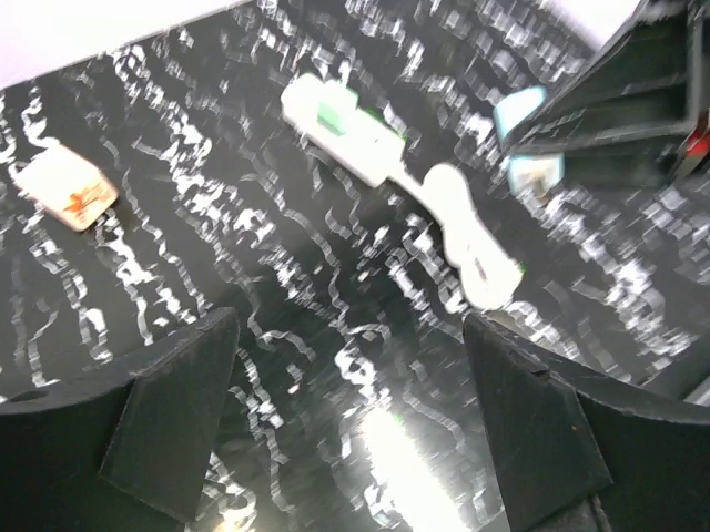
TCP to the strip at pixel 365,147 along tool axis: 13.5 inches
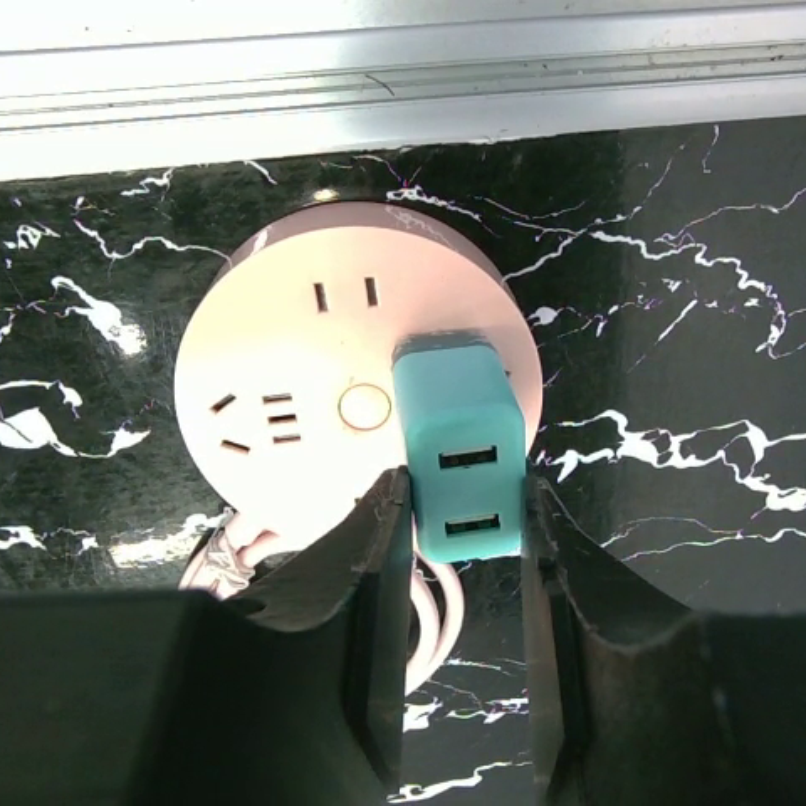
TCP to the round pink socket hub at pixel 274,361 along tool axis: 1.5 inches
